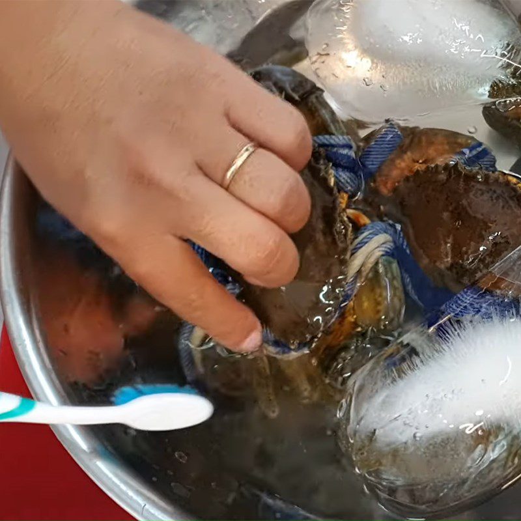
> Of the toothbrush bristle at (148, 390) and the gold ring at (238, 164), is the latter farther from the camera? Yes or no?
No
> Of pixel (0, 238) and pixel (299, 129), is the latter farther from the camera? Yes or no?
No
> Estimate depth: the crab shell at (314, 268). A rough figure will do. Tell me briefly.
I'd say 34 cm.
